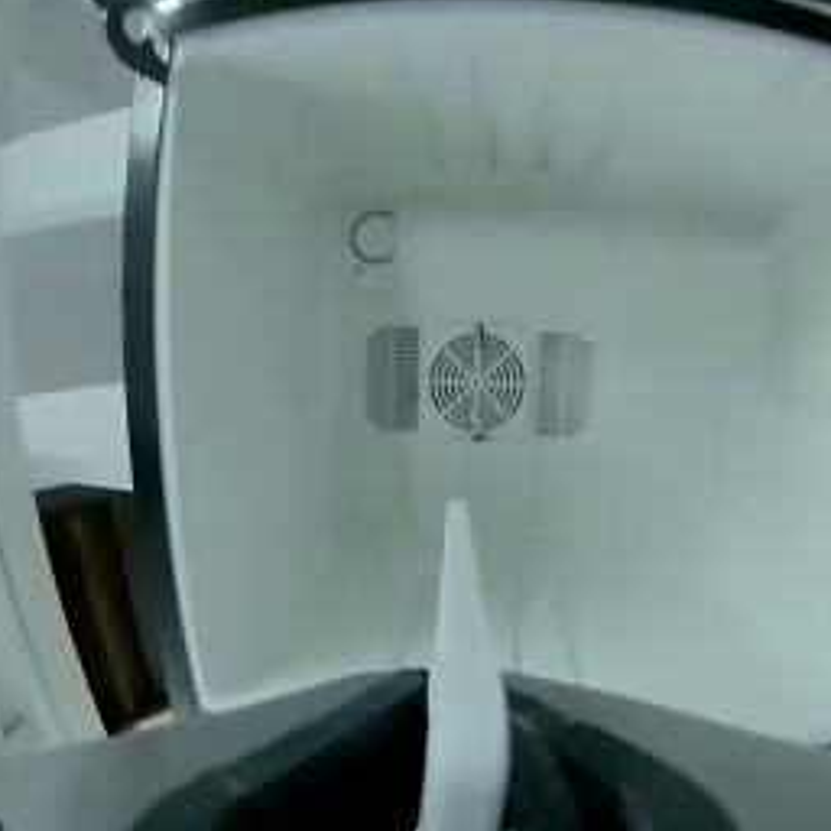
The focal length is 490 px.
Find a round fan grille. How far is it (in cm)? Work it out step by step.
Location: (472, 381)
Edges: (442, 416), (511, 347)
Span in pixels = sqrt((511 - 442)^2 + (416 - 347)^2) = 98 px
Actual span ≈ 8.5 cm
Depth = focal length * actual span / span in pixels = 490 * 8.5 / 98 = 42.5 cm
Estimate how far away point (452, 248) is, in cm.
40.4
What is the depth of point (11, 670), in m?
1.507
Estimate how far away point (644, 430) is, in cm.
41.0
